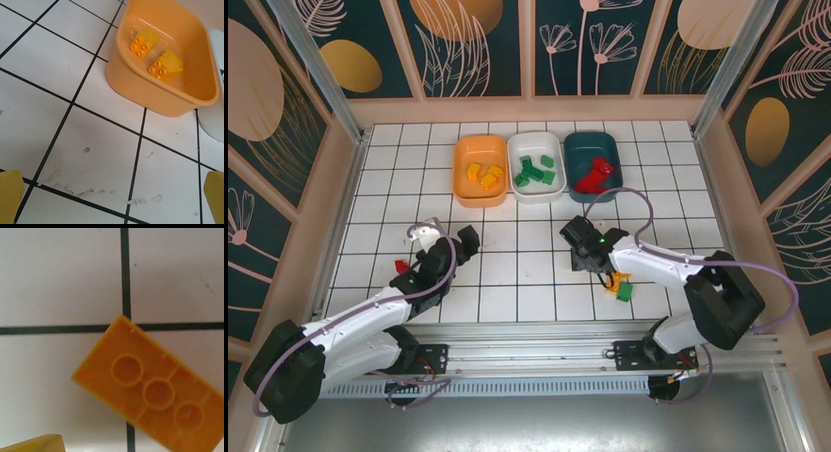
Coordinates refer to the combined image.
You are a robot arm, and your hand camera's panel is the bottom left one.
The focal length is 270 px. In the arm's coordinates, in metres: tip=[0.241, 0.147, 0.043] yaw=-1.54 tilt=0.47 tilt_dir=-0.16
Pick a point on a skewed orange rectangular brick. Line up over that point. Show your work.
Skewed orange rectangular brick: pixel (155, 390)
Spot straight below the gripper: (150, 434)
Error right in the image ≈ 0.003 m
Error up in the image ≈ 0.018 m
Image right, in the arm's axes = (cos(yaw), sin(yaw)) = (cos(-1.54), sin(-1.54)) = (0.031, -1.000)
Image up, in the arm's axes = (-sin(yaw), cos(yaw)) = (1.000, 0.031)
Move = error right * image right + error up * image up = 0.003 * (0.031, -1.000) + 0.018 * (1.000, 0.031) = (0.018, -0.002) m
New position = tip + move = (0.241, 0.147) + (0.018, -0.002) = (0.259, 0.145) m
Distance to move = sqrt(0.018^2 + (-0.002)^2) = 0.018 m
Lined up already (within 0.02 m)? 0.018 < 0.02, so yes
